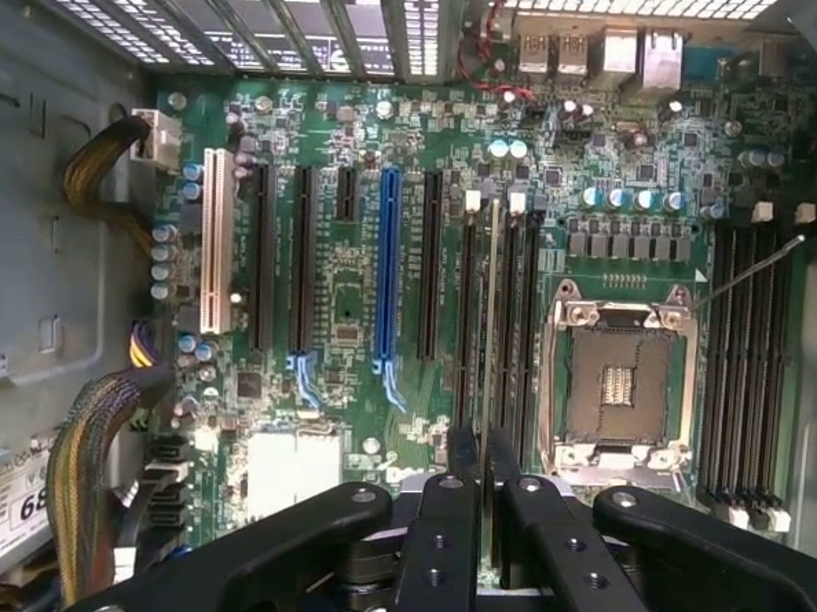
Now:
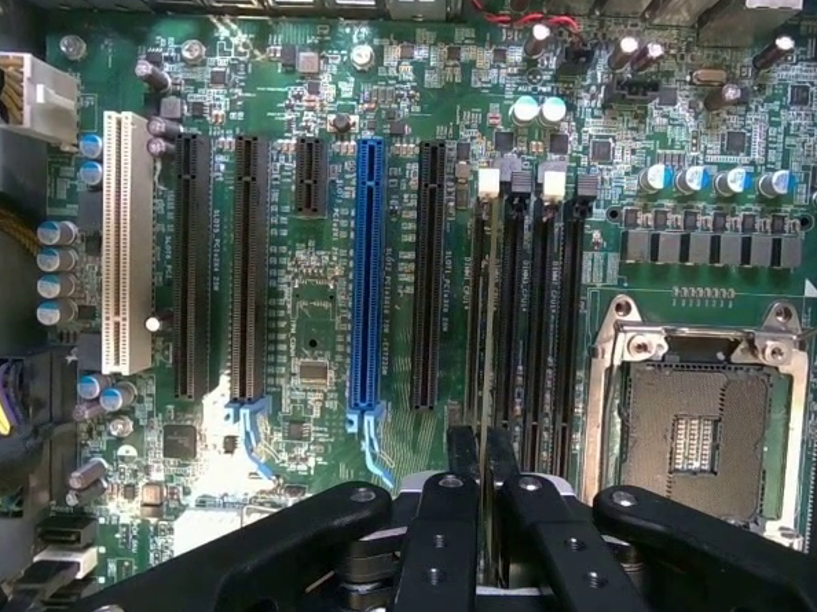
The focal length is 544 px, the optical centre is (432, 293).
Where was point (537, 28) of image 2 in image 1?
[506, 93]
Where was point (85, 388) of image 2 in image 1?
[185, 344]
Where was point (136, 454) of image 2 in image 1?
[217, 394]
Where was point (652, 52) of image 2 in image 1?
[586, 111]
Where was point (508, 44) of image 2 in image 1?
[486, 102]
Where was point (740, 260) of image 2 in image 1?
[648, 255]
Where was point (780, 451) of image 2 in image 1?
[679, 390]
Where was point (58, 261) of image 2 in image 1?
[166, 254]
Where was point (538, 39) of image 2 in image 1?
[507, 101]
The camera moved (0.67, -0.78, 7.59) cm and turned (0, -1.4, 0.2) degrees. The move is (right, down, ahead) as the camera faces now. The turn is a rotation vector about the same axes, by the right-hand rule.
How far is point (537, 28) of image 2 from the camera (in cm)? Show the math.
Match in image 1: (506, 93)
Lens distortion: small
Corrected for the turn = (506, 93) rotated by (0, 1.4, -0.2) degrees = (519, 92)
Parallax in y = 92 - 28 = 64 px
Pixels from centre = 92 - 293 = -201 px
Depth = (focal length * move down - pixels from centre * move ahead) / parallax = (544 * (-0.78) - (-201) * 7.59) / 64 = (-424.32 - (-1525.59)) / 64 = 1101.27 / 64 = 17.2 cm
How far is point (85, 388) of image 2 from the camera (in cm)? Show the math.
Match in image 1: (185, 344)
Lens distortion: small
Corrected for the turn = (185, 344) rotated by (0, 1.4, -0.2) degrees = (201, 344)
Parallax in x = 201 - 85 = 116 px
Pixels from centre = 201 - 432 = -231 px
Depth = (focal length * move right - pixels from centre * move ahead) / parallax = (544 * 0.67 - (-231) * 7.59) / 116 = (364.48 - (-1753.29)) / 116 = 2117.77 / 116 = 18.3 cm
